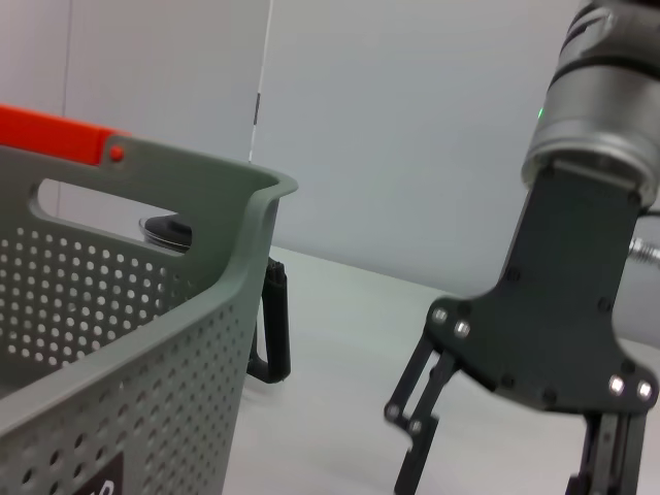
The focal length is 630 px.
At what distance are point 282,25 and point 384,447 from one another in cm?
56.5

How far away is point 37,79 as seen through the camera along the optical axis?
48.6 centimetres

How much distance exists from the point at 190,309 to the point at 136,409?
3.9cm

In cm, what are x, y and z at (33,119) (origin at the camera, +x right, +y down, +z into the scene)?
(-17.1, -7.9, 37.6)

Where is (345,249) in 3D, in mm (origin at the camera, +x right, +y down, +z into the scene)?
(32, -4, 860)

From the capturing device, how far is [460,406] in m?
0.519

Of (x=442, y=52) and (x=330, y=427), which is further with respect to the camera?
(x=442, y=52)

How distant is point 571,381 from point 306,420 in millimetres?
252

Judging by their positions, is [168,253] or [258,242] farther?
[168,253]

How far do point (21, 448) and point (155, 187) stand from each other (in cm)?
21.9

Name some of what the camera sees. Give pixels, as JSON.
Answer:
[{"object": "grey-green storage bin", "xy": [156, 308]}]

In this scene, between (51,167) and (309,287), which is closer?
(51,167)

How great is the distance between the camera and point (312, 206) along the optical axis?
0.857 meters

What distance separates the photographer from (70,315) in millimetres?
393

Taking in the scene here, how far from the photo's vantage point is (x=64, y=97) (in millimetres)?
516

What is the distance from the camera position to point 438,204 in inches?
31.97

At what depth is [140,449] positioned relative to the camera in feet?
0.735

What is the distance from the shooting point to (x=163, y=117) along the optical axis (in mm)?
648
